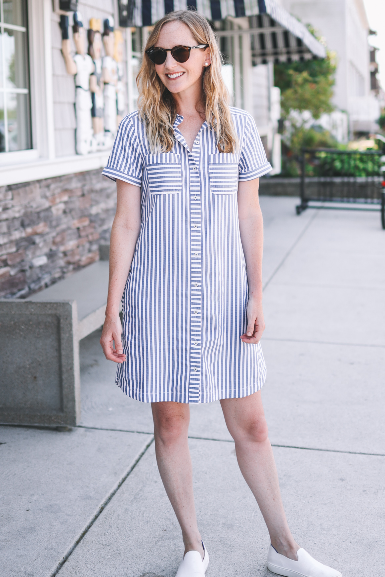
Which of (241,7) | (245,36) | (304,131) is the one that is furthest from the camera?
(304,131)

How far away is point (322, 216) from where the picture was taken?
37.4 feet

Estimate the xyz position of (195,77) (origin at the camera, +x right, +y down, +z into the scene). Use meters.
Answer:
(0.01, -0.69, 2.41)

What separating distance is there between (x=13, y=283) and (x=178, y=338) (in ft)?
9.54

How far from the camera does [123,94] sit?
7.31 m

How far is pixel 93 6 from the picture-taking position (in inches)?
251

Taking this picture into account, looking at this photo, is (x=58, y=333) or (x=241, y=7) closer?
(x=58, y=333)

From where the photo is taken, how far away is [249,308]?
8.23ft

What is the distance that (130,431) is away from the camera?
12.8 feet

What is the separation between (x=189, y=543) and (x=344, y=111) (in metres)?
29.0

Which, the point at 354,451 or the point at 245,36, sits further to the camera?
the point at 245,36

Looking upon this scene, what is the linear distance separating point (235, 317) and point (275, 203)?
1046 cm

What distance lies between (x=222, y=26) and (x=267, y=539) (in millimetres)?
10156

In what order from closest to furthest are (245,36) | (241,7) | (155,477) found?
1. (155,477)
2. (241,7)
3. (245,36)

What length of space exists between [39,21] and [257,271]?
368 cm

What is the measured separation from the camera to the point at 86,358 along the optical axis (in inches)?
201

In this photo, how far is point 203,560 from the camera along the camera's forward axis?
268 cm

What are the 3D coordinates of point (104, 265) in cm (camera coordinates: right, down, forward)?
(-68, -18, 584)

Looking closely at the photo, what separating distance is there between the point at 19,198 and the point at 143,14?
2857mm

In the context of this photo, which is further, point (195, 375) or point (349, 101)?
point (349, 101)

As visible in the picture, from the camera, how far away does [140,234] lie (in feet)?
8.13

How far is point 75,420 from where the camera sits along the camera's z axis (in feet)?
12.7

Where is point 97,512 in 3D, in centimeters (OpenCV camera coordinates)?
(-39, 90, 313)
